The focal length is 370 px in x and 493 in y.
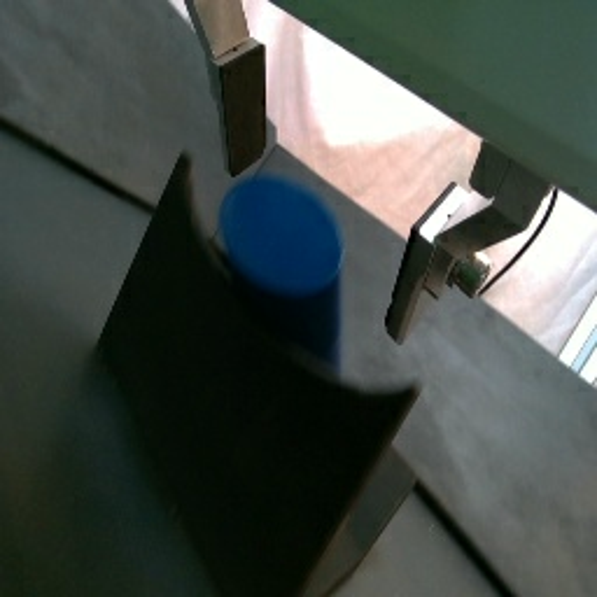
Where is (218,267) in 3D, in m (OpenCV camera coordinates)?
(-0.027, -0.009, 0.133)

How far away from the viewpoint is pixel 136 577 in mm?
99

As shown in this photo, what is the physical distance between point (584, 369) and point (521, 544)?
221mm

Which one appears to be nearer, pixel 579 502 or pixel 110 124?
pixel 579 502

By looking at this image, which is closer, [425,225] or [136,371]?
[425,225]

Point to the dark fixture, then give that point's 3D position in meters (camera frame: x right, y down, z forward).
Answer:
[234,397], at (-0.019, 0.024, 0.120)

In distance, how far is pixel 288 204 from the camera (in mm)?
133

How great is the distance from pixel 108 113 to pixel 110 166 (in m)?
0.040

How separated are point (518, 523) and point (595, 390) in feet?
0.502

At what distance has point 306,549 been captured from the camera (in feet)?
0.329

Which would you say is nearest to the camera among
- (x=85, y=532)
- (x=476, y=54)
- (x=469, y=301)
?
(x=476, y=54)

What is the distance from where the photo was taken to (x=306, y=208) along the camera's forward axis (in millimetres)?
131

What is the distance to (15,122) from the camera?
281 millimetres

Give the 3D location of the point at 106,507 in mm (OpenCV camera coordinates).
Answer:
(-55, 46, 108)

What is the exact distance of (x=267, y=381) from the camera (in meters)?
0.115

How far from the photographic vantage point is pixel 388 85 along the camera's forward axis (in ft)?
1.996

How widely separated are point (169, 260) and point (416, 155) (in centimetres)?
51.0

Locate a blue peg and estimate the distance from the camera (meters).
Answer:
(281,229), 0.126 meters

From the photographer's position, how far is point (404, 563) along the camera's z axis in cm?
20.0
